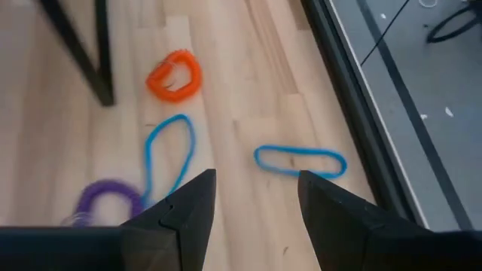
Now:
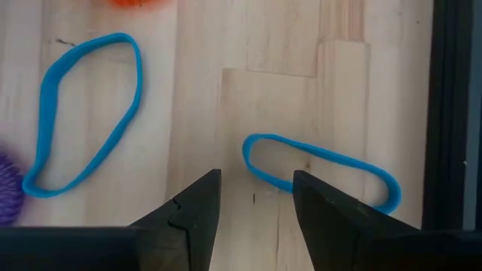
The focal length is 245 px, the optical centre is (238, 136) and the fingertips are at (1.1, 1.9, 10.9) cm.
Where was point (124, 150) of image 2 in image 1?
[190, 174]
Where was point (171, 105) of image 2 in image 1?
[210, 144]
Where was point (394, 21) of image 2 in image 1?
[311, 82]
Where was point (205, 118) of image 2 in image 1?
[229, 146]
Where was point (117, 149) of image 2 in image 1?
[186, 173]
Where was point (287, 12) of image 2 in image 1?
[256, 87]
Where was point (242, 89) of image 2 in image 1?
[244, 129]
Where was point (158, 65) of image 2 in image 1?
[199, 126]
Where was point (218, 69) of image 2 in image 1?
[230, 122]
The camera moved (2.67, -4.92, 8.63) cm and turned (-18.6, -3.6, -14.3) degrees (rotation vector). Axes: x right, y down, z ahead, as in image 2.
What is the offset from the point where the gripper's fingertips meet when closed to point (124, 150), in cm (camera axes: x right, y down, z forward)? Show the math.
In image 1: (190, 174)
Lens distortion: small
Corrected for the turn = (190, 174) rotated by (18.6, 3.6, 14.3) degrees = (207, 83)
Disparity in x = 207 − 124 = 83 px
Pixels from centre = 207 − 238 = -31 px
Depth = (focal length × move right − pixels from centre × move ahead) / disparity = (245 × 2.67 − (-31) × 8.63) / 83 = (654.15 − (-267.53)) / 83 = 921.68 / 83 = 11.1 cm
Right of the camera = (x − centre x) × depth / focal length = (124 − 238) × 11.1 / 245 = -5.2 cm
Down from the camera = (y − centre y) × depth / focal length = (150 − 136) × 11.1 / 245 = 0.6 cm
Offset = (right, down, depth) − fingertips = (-5.2, 0.6, 11.1) − (1.1, 1.9, 10.9) = (-6.3, -1.3, 0.2) cm
If I closed now, would that point be between the fingertips? no
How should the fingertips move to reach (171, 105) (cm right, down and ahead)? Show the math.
In image 1: (210, 144)
Lens distortion: small
Corrected for the turn = (210, 144) rotated by (18.6, 3.6, 14.3) degrees = (234, 58)
Disparity in x = 234 − 171 = 63 px
Pixels from centre = 234 − 238 = -4 px
Depth = (focal length × move right − pixels from centre × move ahead) / disparity = (245 × 2.67 − (-4) × 8.63) / 63 = (654.15 − (-34.52)) / 63 = 688.67 / 63 = 10.9 cm
Right of the camera = (x − centre x) × depth / focal length = (171 − 238) × 10.9 / 245 = -3.0 cm
Down from the camera = (y − centre y) × depth / focal length = (105 − 136) × 10.9 / 245 = -1.4 cm
Offset = (right, down, depth) − fingertips = (-3.0, -1.4, 10.9) − (1.1, 1.9, 10.9) = (-4.1, -3.3, 0.0) cm
If I closed now, would that point be between the fingertips? no
